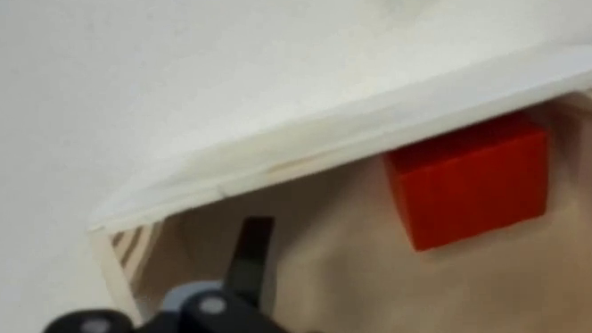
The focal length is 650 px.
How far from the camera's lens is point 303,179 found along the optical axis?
20.5 centimetres

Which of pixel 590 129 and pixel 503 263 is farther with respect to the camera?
pixel 503 263

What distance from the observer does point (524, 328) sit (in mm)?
215

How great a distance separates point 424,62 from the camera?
200mm

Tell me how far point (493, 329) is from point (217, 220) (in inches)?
3.86

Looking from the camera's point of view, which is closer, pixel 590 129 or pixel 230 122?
pixel 590 129

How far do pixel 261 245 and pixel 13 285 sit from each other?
0.114 metres

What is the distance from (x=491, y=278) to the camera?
0.212 metres

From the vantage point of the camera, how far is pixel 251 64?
200 millimetres

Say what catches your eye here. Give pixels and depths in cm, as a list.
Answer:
- red block [475, 187]: 17.6 cm

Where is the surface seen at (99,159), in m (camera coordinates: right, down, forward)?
(-0.061, -0.002, 0.206)

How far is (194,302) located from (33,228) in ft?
0.379

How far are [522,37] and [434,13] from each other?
28mm

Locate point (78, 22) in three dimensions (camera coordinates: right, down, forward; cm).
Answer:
(-6.5, -4.3, 19.9)

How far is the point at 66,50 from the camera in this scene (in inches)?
7.88

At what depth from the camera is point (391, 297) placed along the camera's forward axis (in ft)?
0.699

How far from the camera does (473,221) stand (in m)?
0.181
